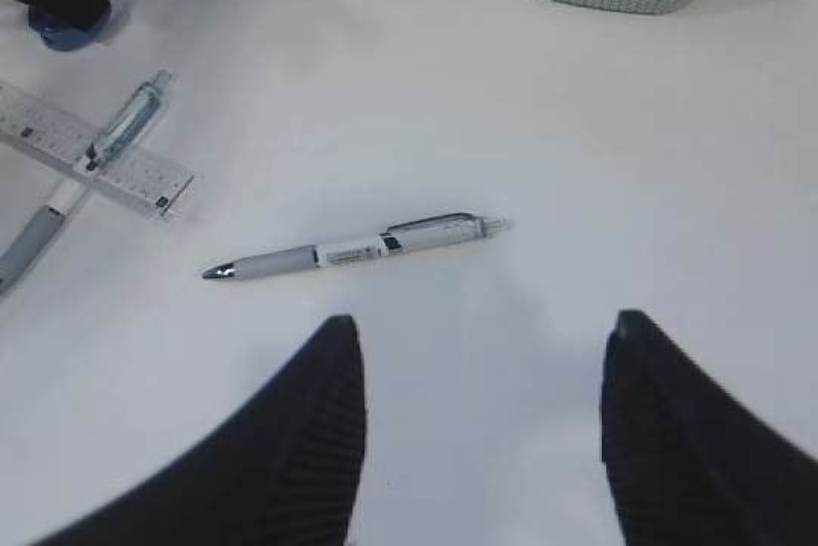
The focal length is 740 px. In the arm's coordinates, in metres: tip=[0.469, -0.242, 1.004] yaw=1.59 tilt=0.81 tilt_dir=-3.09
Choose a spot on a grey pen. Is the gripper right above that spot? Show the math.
Grey pen: at (455, 229)
Where the gripper would land: (485, 428)
Offset right in the image ≈ -0.014 m
Offset up in the image ≈ 0.093 m
Image right, in the arm's axes = (cos(yaw), sin(yaw)) = (cos(1.59), sin(1.59)) = (-0.019, 1.000)
Image up, in the arm's axes = (-sin(yaw), cos(yaw)) = (-1.000, -0.019)
Move = offset right × image right + offset up × image up = -0.014 × (-0.019, 1.000) + 0.093 × (-1.000, -0.019) = (-0.093, -0.016) m
New position = tip + move = (0.469, -0.242) + (-0.093, -0.016) = (0.376, -0.258) m
Distance to move = √((-0.093)² + (-0.016)²) = 0.094 m
Lined up (within 0.02 m)? 0.094 ≥ 0.02, so no
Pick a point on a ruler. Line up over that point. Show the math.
Ruler: at (145, 183)
Where the gripper would land: (485, 428)
Offset right in the image ≈ -0.176 m
Offset up in the image ≈ 0.124 m
Image right, in the arm's axes = (cos(yaw), sin(yaw)) = (cos(1.59), sin(1.59)) = (-0.019, 1.000)
Image up, in the arm's axes = (-sin(yaw), cos(yaw)) = (-1.000, -0.019)
Move = offset right × image right + offset up × image up = -0.176 × (-0.019, 1.000) + 0.124 × (-1.000, -0.019) = (-0.121, -0.178) m
New position = tip + move = (0.469, -0.242) + (-0.121, -0.178) = (0.348, -0.420) m
Distance to move = √((-0.121)² + (-0.178)²) = 0.215 m
Lined up already (within 0.02 m)? 0.215 ≥ 0.02, so no
